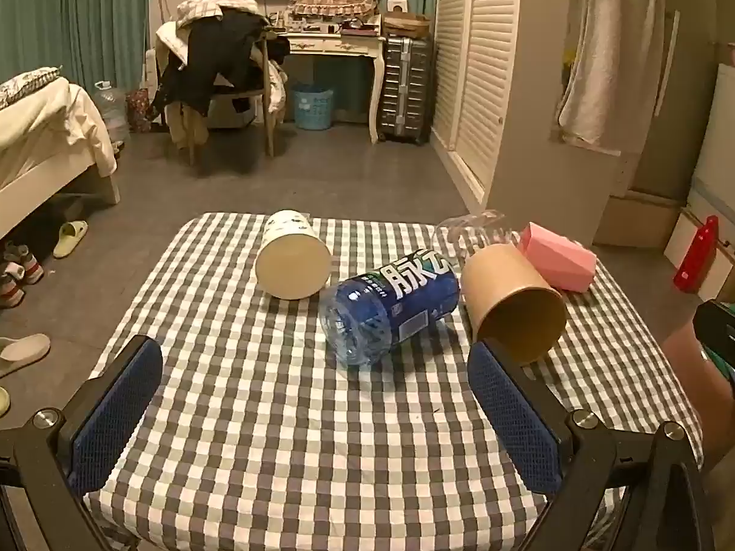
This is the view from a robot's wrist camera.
Q1. What does the blue-labelled plastic bottle @ column 369, row 312 measure across?
A1. Roughly 59 mm.

Q2. Compare the depth of the white paper cup @ column 291, row 268 and the blue-labelled plastic bottle @ column 369, row 312. Which is farther?
A2. The white paper cup.

Q3. From this vantage point, how far off is the brown paper cup @ column 507, row 320?
A3. Roughly 318 mm.

Q4. Along its longest axis, how long is the blue-labelled plastic bottle @ column 369, row 312?
A4. Roughly 119 mm.

